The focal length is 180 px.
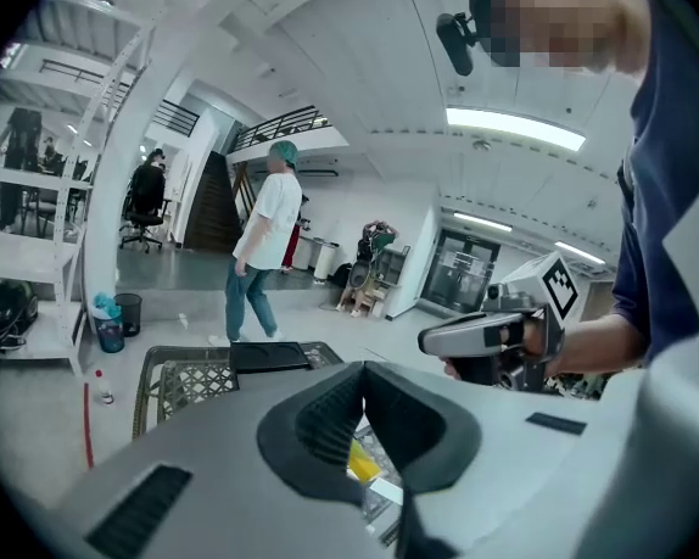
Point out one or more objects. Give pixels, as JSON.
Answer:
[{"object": "yellow box", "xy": [361, 463]}]

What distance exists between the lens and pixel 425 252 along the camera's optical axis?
9.640ft

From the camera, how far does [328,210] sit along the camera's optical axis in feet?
9.897

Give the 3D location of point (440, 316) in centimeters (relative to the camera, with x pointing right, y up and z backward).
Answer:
(181.4, -74.5, -342.8)

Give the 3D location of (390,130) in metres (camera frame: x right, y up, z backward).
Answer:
(0.421, 1.604, -1.630)

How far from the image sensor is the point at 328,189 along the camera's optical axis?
3023mm

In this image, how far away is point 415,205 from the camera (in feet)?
7.951

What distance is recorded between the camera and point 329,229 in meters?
3.006

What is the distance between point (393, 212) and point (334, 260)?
1.189 metres

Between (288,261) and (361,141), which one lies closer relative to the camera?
(361,141)

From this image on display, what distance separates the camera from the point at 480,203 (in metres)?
2.334

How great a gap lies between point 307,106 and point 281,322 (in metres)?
3.540

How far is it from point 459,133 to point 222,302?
270.5 centimetres

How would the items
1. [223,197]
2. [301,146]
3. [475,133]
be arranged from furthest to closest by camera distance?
[223,197] > [301,146] > [475,133]

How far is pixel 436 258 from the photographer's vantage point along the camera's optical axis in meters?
3.503

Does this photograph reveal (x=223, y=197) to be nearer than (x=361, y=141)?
No

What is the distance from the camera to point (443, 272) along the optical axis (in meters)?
3.446

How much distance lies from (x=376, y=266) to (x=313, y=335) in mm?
1246
